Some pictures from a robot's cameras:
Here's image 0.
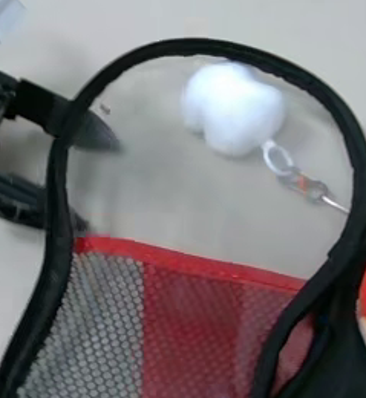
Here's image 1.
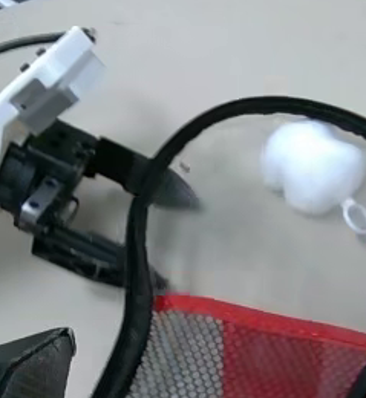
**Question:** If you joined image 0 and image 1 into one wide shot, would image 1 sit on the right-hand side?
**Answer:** no

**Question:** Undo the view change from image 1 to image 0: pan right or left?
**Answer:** left

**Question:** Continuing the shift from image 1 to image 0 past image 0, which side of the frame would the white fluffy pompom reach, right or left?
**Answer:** left

